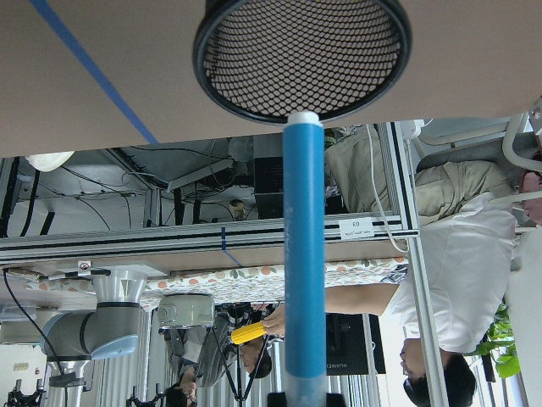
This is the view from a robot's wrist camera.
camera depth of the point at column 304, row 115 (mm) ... 123
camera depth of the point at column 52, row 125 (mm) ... 389
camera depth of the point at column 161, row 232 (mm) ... 1084
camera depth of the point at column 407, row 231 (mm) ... 1024
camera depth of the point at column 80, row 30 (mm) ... 274
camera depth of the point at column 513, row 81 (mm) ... 352
